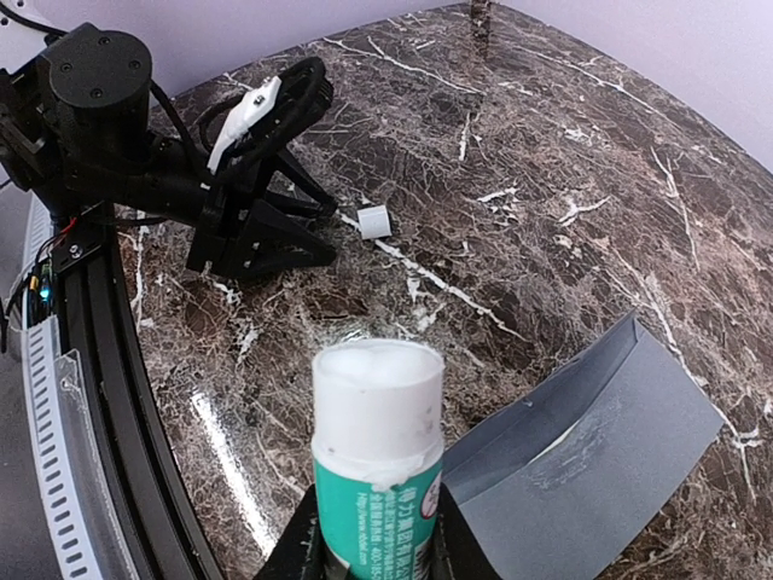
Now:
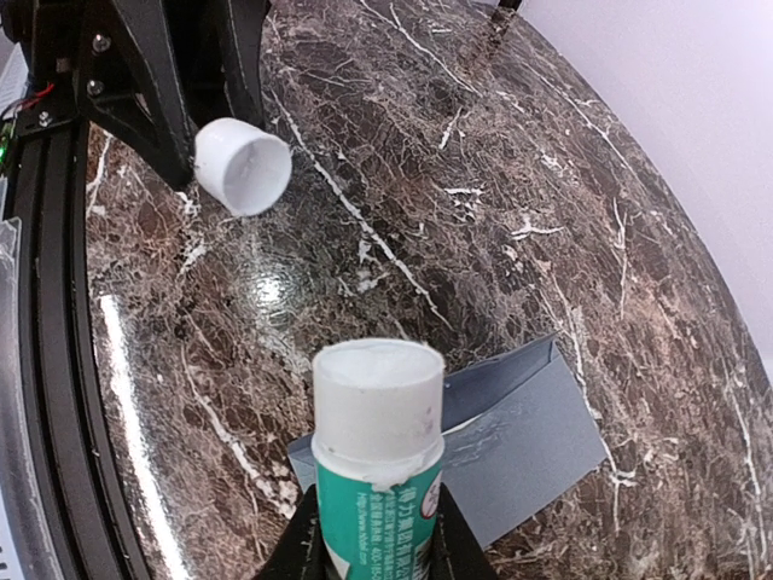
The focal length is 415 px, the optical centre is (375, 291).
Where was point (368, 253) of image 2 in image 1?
[419, 289]
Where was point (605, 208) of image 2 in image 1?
[646, 161]
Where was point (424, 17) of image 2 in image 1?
[404, 38]
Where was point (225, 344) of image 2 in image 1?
[298, 421]
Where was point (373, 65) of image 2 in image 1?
[370, 102]
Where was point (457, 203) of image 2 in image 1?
[494, 209]
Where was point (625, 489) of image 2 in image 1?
[752, 451]
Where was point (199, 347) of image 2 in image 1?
[274, 430]
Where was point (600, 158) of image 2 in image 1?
[624, 112]
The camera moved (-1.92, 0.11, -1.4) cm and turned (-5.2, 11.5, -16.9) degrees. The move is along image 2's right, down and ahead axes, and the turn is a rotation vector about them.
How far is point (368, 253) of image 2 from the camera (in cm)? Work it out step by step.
In image 1: (419, 289)
Lens distortion: small
Corrected for the turn = (419, 289) rotated by (5.2, -11.5, 16.9) degrees = (341, 252)
Disparity in x = 341 - 368 = -27 px
Pixels from centre = 341 - 375 = -34 px
Depth = (focal length * move right - pixels from centre * move ahead) / disparity = (415 * (-1.92) - (-34) * (-1.4)) / (-27) = (-796.8 - 47.6) / (-27) = -844.4 / (-27) = 31.3 cm
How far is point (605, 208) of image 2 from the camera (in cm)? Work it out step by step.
In image 1: (646, 161)
Lens distortion: too large to triangulate
Depth ≈ 41.7 cm
